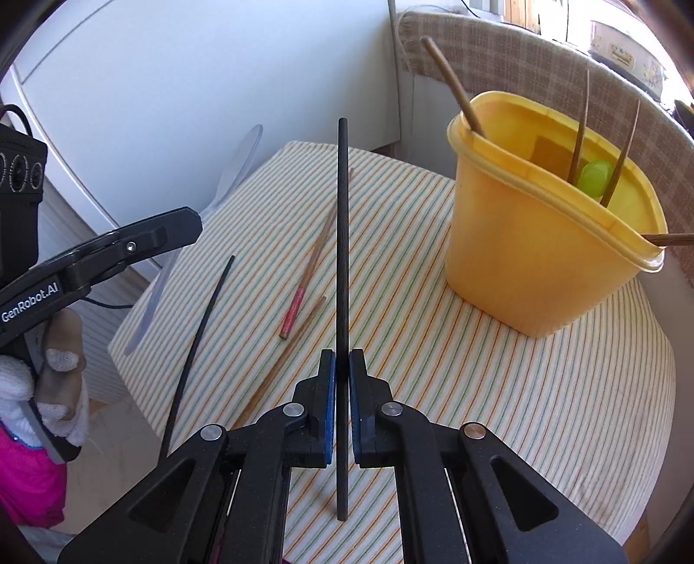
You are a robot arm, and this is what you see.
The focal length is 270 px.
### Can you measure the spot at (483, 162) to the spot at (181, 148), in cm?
Best guess: 43 cm.

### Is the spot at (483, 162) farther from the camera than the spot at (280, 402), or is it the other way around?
That would be the spot at (280, 402).

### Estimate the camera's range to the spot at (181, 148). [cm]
Looks like 33 cm.

